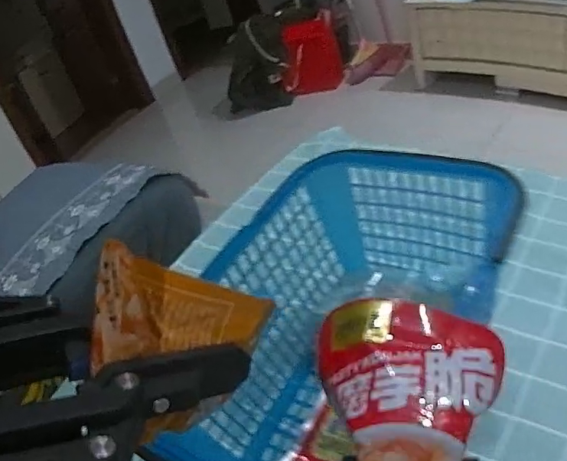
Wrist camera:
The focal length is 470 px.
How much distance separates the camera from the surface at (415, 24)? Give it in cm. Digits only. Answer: 155
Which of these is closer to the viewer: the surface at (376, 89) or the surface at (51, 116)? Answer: surface at (376, 89)
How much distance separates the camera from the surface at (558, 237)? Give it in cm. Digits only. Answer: 39
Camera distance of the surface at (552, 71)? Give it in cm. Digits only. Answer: 132
